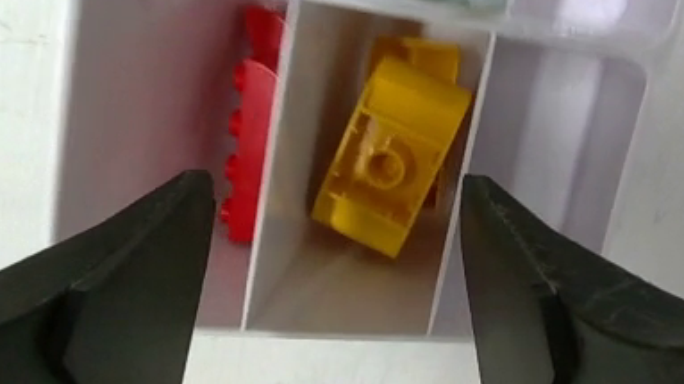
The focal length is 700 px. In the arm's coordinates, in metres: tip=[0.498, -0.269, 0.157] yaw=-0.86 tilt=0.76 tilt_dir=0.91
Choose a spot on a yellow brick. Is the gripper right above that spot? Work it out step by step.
Yellow brick: at (390, 156)
Going straight down, the gripper lands at: (389, 130)
Gap right in the picture ~ 0.001 m
Gap up in the picture ~ -0.008 m
Picture right, in the arm's axes = (cos(yaw), sin(yaw)) = (cos(-0.86), sin(-0.86)) = (0.652, -0.758)
Picture up, in the arm's axes = (-sin(yaw), cos(yaw)) = (0.758, 0.652)
Move = gap right * picture right + gap up * picture up = 0.001 * (0.652, -0.758) + (-0.008) * (0.758, 0.652) = (-0.005, -0.006) m
Goal = tip + move = (0.498, -0.269) + (-0.005, -0.006) = (0.493, -0.275) m
Length of the move = sqrt((-0.005)**2 + (-0.006)**2) = 0.008 m
Lined up (within 0.02 m)? 0.008 < 0.02, so yes
